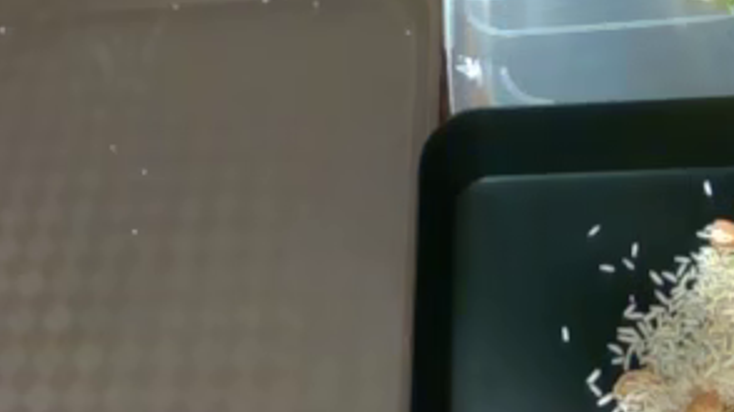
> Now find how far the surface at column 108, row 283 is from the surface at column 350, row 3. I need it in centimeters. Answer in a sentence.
The vector from the surface at column 350, row 3 to the surface at column 108, row 283 has a length of 17.9 centimeters.
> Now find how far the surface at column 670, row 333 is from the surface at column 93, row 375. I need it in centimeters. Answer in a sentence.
The vector from the surface at column 93, row 375 to the surface at column 670, row 333 has a length of 23.9 centimeters.
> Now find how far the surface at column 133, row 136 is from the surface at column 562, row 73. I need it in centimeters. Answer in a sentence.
The vector from the surface at column 562, row 73 to the surface at column 133, row 136 has a length of 21.0 centimeters.
